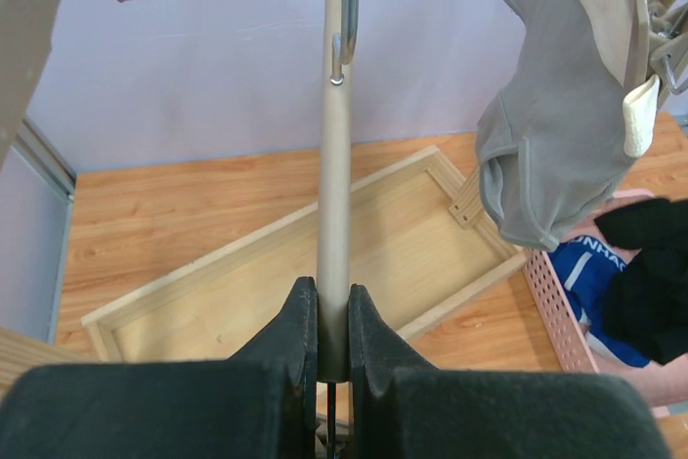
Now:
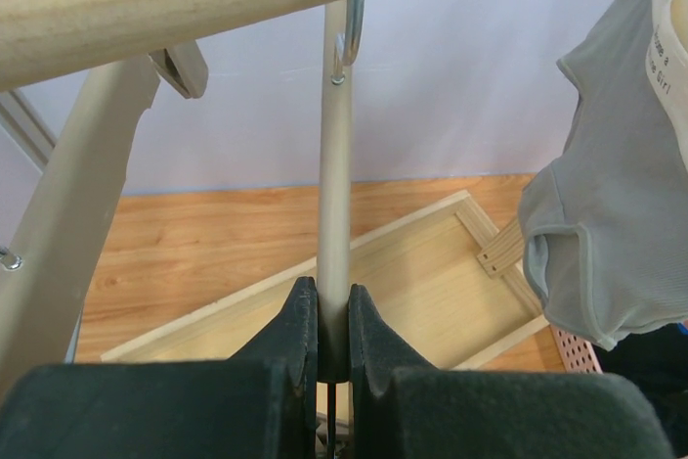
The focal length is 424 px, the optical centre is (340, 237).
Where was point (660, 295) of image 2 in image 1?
[582, 174]
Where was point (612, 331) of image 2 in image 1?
[549, 225]
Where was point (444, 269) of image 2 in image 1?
[417, 223]
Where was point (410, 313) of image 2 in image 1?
[386, 265]
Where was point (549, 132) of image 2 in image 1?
hidden
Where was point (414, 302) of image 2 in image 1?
[389, 255]
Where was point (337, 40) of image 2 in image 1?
moved
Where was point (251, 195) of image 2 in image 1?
[225, 163]
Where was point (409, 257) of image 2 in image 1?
[383, 213]
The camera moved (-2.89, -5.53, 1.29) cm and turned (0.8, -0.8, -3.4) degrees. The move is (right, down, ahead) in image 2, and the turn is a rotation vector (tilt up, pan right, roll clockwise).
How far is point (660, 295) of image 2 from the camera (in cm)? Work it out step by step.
In image 1: (582, 174)
Lens distortion: small
Without the rotation = (582, 174) rotated by (-0.8, 0.8, 3.4) degrees = (593, 194)
Parallax in y = 194 − 295 = -101 px
Pixels from centre = 194 − 237 = -43 px
Depth = (focal length × move down − pixels from centre × move ahead) ÷ parallax = (424 × (-5.53) − (-43) × 1.29) ÷ (-101) = (-2344.72 − (-55.47)) ÷ (-101) = -2289.25 ÷ (-101) = 22.7 cm
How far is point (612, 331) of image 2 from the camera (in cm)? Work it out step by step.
In image 1: (549, 225)
Lens distortion: small
Without the rotation = (549, 225) rotated by (-0.8, 0.8, 3.4) degrees = (557, 244)
Parallax in y = 244 − 331 = -87 px
Pixels from centre = 244 − 237 = 7 px
Depth = (focal length × move down − pixels from centre × move ahead) ÷ parallax = (424 × (-5.53) − 7 × 1.29) ÷ (-87) = (-2344.72 − 9.03) ÷ (-87) = -2353.75 ÷ (-87) = 27.1 cm
